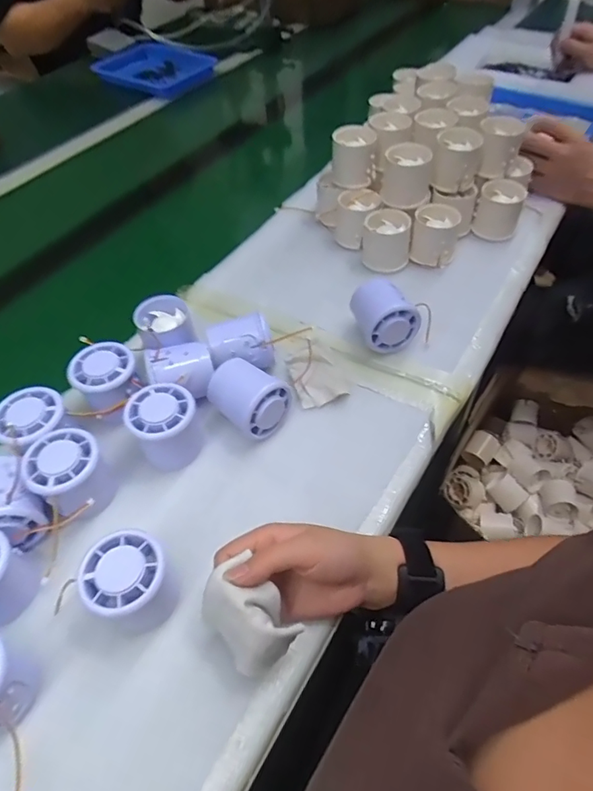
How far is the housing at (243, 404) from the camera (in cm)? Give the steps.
Edges: (210, 378), (284, 418)
True span ≈ 7.5 cm
Span in the image = √((284 - 210)² + (418 - 378)²) = 84 px
Focal length ≈ 500 px
Depth = focal length · true span / span in the image = 500 · 7.5 / 84 = 44.6 cm
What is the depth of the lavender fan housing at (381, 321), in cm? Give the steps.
Edges: (367, 281), (402, 348)
True span ≈ 7.6 cm
Span in the image = √((402 - 367)² + (348 - 281)²) = 76 px
Depth = focal length · true span / span in the image = 500 · 7.6 / 76 = 50.0 cm
